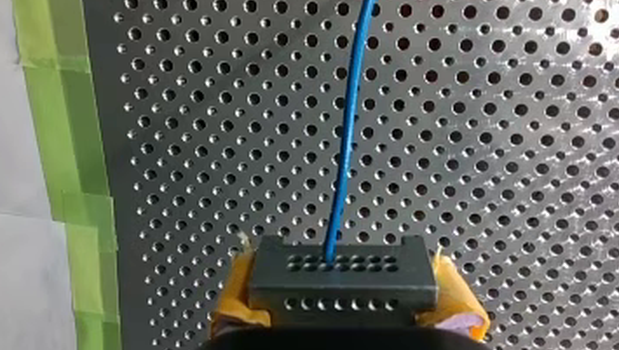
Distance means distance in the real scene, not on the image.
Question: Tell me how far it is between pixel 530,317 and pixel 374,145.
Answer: ~18.2 cm

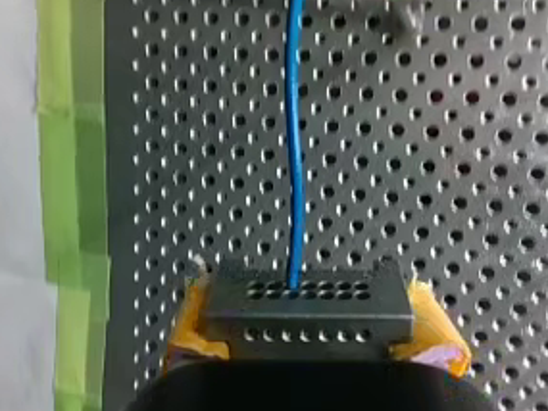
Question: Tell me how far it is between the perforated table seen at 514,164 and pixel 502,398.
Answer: ~14.5 cm

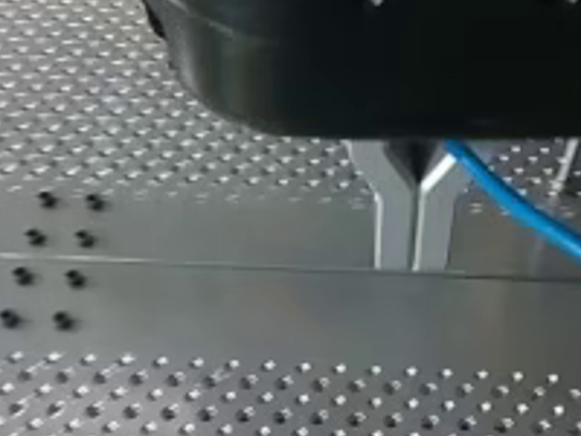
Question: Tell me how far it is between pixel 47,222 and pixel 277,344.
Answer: ~17.1 cm

